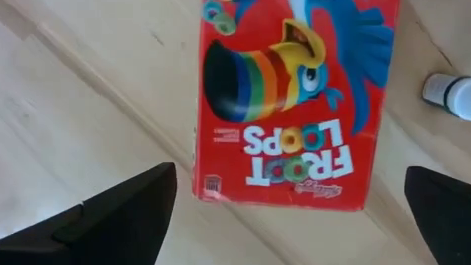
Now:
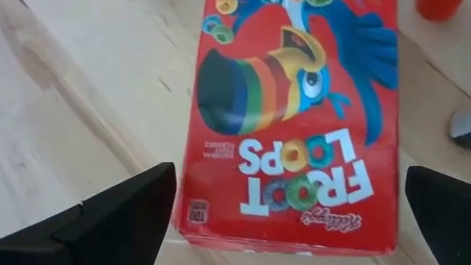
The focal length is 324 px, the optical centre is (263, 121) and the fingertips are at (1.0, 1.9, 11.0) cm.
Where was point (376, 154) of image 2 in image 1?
[360, 141]
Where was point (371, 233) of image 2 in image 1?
[348, 198]
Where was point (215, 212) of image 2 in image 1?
[226, 183]
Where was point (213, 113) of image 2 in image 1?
[219, 105]
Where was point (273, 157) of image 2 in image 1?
[274, 141]
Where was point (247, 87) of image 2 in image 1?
[251, 81]
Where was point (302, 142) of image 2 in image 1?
[299, 129]
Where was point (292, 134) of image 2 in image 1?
[291, 122]
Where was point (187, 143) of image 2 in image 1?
[198, 129]
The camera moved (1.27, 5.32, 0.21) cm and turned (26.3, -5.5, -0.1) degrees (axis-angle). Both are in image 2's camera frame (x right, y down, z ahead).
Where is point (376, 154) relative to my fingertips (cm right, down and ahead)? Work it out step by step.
Match in image 1: (360, 141)
Lens distortion: small
With the camera's turn undone = (360, 141) rotated by (-26.3, 5.5, 0.1) degrees = (413, 311)
Parallax in y = 311 - 154 = 157 px
Pixels from centre = 311 - 121 = 190 px
Depth = (focal length * move down - pixels from centre * move ahead) / parallax = (324 * 5.32 - 190 * 0.21) / 157 = (1723.68 - 39.9) / 157 = 1683.78 / 157 = 10.7 cm
Right of the camera = (x - centre x) * depth / focal length = (376 - 263) * 10.7 / 324 = 3.7 cm
Down from the camera = (y - centre y) * depth / focal length = (154 - 121) * 10.7 / 324 = 1.1 cm
Offset = (right, down, depth) - fingertips = (3.7, 1.1, 10.7) - (1.0, 1.9, 11.0) = (2.7, -0.8, -0.3) cm
Between the fingers? maybe
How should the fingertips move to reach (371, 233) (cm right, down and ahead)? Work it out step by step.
Match in image 1: (348, 198)
Lens distortion: small
With the camera's turn undone = (348, 198) rotated by (-26.3, 5.5, 0.1) degrees = (411, 397)
Parallax in y = 397 - 233 = 164 px
Pixels from centre = 397 - 121 = 276 px
Depth = (focal length * move down - pixels from centre * move ahead) / parallax = (324 * 5.32 - 276 * 0.21) / 164 = (1723.68 - 57.96) / 164 = 1665.72 / 164 = 10.2 cm
Right of the camera = (x - centre x) * depth / focal length = (371 - 263) * 10.2 / 324 = 3.4 cm
Down from the camera = (y - centre y) * depth / focal length = (233 - 121) * 10.2 / 324 = 3.5 cm
Offset = (right, down, depth) - fingertips = (3.4, 3.5, 10.2) - (1.0, 1.9, 11.0) = (2.4, 1.6, -0.8) cm
Between the fingers? maybe
